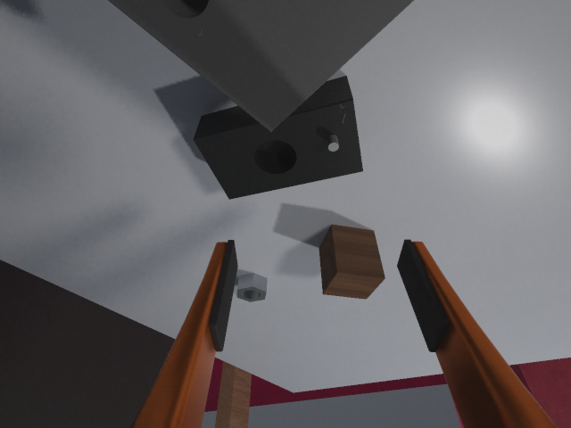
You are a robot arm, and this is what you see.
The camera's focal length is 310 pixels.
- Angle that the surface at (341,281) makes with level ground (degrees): 0
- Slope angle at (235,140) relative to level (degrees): 0
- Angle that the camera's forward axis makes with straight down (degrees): 48
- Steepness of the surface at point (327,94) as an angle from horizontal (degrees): 90
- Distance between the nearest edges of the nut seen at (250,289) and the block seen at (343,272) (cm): 6.4
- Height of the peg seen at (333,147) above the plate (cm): 0.6
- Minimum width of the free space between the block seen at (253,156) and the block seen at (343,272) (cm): 6.3
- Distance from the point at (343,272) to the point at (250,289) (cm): 10.2
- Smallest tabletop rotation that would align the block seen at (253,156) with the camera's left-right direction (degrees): 16
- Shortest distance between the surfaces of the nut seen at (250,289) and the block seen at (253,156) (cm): 11.4
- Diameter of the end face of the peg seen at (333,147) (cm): 0.5
